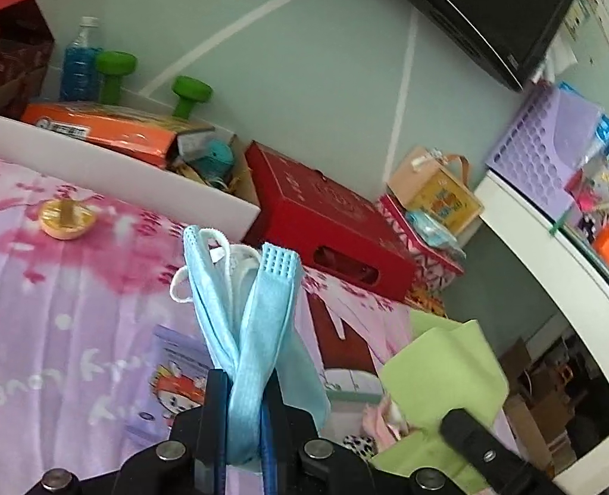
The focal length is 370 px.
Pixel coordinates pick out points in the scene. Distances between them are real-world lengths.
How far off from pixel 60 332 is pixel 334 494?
0.23 m

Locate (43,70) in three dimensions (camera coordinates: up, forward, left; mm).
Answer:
(351, 495, 458)

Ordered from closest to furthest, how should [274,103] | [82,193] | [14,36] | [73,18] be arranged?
[82,193], [14,36], [73,18], [274,103]

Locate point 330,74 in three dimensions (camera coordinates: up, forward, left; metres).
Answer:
(0.355, 0.697, -0.066)

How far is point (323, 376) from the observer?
34.5 cm

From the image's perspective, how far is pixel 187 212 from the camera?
0.43 metres

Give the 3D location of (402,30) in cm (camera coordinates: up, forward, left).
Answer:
(46.4, 67.0, -22.8)

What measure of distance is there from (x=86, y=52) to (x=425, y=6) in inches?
23.46

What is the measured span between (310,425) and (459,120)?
0.91m

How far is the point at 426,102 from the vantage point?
782 millimetres

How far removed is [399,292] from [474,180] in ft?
1.48

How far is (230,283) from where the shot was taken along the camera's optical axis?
0.12 meters

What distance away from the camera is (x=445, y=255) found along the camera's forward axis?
0.80 m

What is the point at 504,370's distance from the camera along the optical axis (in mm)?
1562

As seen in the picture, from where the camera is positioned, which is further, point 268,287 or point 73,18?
point 73,18

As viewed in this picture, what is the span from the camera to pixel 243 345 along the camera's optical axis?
0.348 ft

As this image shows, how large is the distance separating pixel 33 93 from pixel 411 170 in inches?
31.65

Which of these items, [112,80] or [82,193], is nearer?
[82,193]

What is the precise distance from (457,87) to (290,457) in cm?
91.1

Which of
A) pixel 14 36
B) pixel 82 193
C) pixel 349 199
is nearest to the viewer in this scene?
pixel 82 193

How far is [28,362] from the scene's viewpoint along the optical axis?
0.565ft

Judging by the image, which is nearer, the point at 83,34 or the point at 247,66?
the point at 83,34

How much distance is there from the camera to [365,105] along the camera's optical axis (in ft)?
2.48
